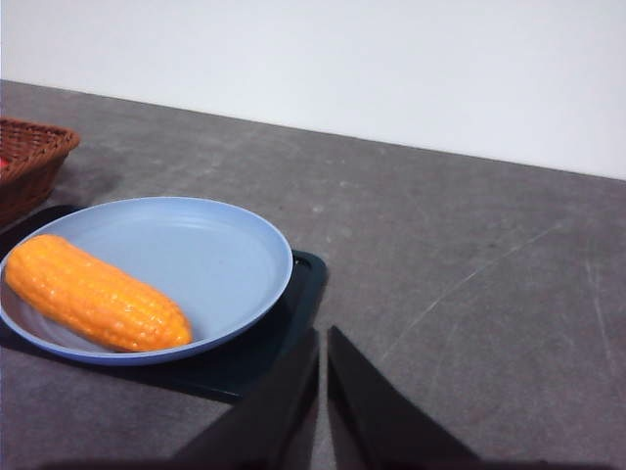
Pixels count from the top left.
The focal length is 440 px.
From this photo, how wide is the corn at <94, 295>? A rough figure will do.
~2 in
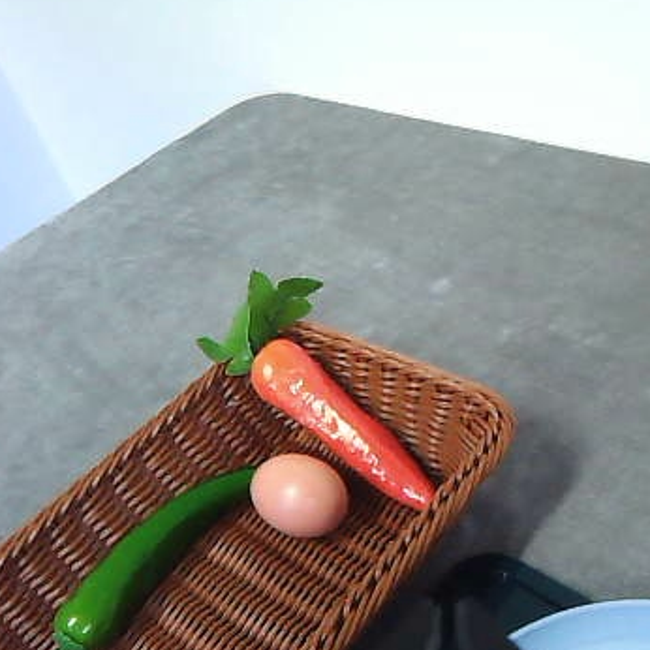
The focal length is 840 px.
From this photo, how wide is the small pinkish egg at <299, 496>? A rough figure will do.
~2 in
